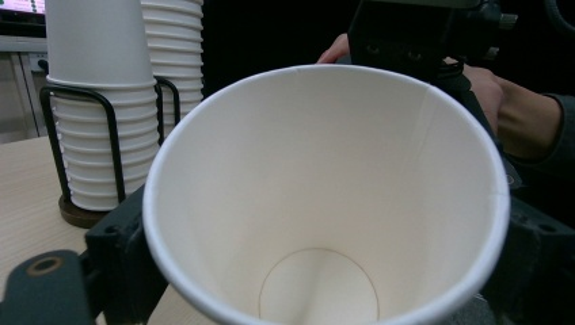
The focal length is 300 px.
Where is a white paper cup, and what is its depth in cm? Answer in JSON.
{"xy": [326, 192], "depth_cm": 11.3}
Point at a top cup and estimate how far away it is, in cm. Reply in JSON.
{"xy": [98, 53], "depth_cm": 23.9}
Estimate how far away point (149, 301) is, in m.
0.071
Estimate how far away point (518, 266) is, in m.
0.062
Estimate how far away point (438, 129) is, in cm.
7.9
